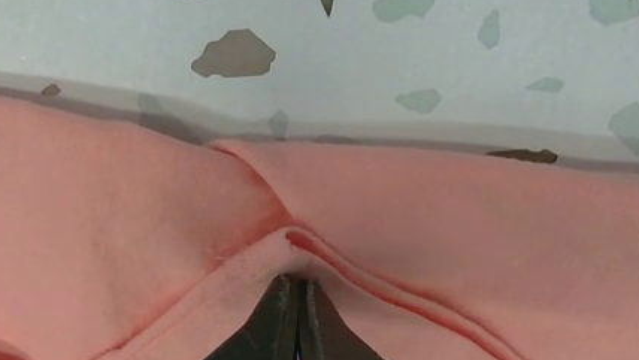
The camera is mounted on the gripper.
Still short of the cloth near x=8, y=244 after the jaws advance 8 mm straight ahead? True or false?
true
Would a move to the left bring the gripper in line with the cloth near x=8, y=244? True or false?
true
